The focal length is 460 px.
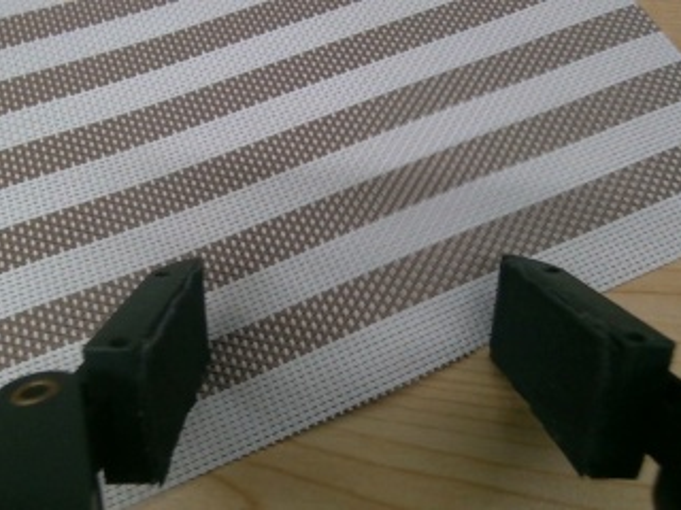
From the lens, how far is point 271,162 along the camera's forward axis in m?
0.14

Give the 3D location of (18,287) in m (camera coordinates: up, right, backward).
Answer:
(-0.009, -0.088, -0.119)

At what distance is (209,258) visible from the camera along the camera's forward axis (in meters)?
0.13

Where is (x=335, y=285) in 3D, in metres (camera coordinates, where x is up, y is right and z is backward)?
(-0.008, -0.002, -0.125)

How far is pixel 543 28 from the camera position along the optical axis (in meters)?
0.16

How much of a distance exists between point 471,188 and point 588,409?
3.10 inches

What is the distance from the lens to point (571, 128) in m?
0.14

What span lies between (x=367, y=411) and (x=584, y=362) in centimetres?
5.9

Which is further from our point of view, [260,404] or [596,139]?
[596,139]

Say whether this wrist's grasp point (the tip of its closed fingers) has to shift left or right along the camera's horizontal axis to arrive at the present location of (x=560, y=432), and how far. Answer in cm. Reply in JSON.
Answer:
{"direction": "right", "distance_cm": 3.4}

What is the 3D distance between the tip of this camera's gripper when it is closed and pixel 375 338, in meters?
0.02

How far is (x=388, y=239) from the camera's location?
13.0 cm

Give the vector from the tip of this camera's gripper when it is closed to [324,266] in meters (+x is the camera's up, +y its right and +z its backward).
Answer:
(0.003, -0.006, -0.014)

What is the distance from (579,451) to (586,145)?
0.337 ft

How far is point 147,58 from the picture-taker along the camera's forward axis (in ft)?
0.48

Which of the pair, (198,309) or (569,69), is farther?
(569,69)

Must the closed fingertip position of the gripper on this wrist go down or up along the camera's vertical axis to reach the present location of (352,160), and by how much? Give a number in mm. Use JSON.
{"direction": "up", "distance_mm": 34}

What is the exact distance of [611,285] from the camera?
0.13m

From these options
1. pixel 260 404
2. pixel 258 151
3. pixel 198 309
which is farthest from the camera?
pixel 258 151

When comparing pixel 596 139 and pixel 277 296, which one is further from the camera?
pixel 596 139

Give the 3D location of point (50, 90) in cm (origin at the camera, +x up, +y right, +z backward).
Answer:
(5.2, -9.2, -14.0)

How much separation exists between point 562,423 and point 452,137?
90 mm

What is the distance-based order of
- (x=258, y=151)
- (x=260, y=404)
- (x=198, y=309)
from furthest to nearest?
(x=258, y=151)
(x=260, y=404)
(x=198, y=309)

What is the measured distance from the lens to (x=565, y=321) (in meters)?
0.07

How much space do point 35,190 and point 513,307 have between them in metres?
0.13

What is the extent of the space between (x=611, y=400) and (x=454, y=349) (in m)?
0.06

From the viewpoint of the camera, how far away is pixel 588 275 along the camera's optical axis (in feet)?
0.43
